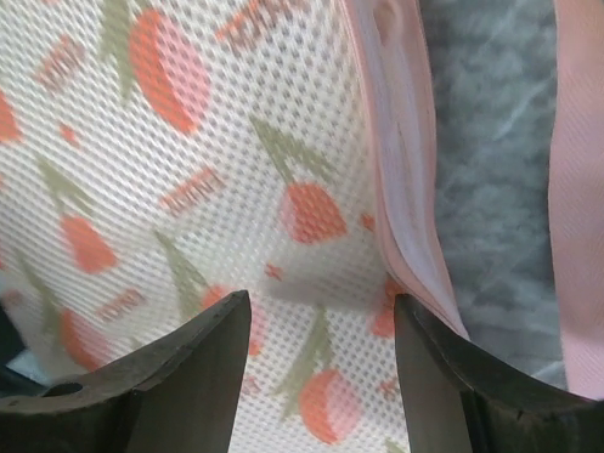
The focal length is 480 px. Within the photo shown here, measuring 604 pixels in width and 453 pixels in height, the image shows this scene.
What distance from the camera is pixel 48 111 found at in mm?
146

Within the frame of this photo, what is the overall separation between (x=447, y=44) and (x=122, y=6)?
0.284ft

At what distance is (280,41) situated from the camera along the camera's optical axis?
0.12 metres

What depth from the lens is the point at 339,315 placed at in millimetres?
152

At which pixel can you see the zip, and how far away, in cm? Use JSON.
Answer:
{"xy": [398, 139], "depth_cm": 12.4}

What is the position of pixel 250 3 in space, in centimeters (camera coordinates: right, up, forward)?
(-1.2, 5.2, 11.5)

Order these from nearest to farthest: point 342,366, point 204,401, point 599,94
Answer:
point 204,401
point 599,94
point 342,366

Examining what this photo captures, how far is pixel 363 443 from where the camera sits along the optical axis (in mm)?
169

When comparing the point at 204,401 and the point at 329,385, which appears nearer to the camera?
the point at 204,401

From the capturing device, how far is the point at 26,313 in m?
0.19

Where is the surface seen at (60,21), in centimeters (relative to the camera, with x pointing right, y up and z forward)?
(-6.4, 5.4, 13.2)

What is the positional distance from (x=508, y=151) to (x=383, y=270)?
0.170 feet

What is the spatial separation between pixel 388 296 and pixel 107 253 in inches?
3.66

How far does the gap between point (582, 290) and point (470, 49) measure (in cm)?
8.6

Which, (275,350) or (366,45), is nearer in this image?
(366,45)

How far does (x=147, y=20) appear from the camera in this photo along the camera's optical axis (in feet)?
0.41

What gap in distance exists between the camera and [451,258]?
0.540ft

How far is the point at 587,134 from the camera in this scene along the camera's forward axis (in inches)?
5.02
